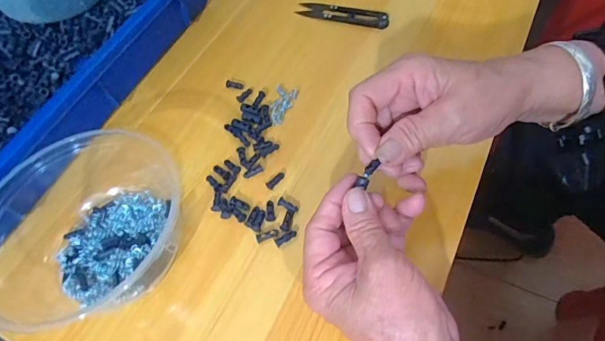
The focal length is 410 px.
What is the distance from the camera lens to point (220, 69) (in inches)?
16.21

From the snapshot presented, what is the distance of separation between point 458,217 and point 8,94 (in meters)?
0.429

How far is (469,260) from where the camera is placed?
764 millimetres

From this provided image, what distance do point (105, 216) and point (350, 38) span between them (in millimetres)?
272

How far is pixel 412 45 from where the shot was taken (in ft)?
1.301

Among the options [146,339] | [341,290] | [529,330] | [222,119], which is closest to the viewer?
[341,290]

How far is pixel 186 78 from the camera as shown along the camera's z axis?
41.5 centimetres

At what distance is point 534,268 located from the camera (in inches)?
29.30

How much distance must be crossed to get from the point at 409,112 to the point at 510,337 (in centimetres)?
61.2

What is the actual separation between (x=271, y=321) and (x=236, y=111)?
18.6cm

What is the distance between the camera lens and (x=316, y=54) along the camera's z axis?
0.405m

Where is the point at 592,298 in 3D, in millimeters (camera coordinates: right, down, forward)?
(497, 218, 681)

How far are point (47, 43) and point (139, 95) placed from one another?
132 millimetres

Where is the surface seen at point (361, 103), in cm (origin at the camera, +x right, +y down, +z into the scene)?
(3.6, -4.0, 24.0)

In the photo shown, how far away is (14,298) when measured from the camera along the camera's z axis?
323mm

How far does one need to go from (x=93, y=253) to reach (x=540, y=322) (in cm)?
71.3

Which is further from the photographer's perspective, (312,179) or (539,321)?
(539,321)

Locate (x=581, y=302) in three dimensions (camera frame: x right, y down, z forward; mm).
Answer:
(483, 227, 688)

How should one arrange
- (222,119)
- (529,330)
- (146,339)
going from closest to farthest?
(146,339), (222,119), (529,330)

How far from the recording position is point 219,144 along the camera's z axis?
0.360 m

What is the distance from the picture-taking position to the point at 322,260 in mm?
238

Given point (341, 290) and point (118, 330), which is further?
point (118, 330)

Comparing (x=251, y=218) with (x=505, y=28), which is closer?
(x=251, y=218)
